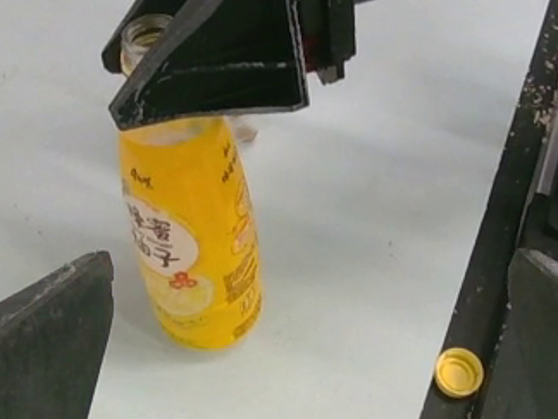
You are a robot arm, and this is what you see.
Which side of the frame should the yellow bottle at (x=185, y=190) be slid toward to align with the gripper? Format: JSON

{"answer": "right"}

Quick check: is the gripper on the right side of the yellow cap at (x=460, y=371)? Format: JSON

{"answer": false}

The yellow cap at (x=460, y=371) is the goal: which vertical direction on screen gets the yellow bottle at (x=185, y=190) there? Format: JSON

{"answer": "down"}

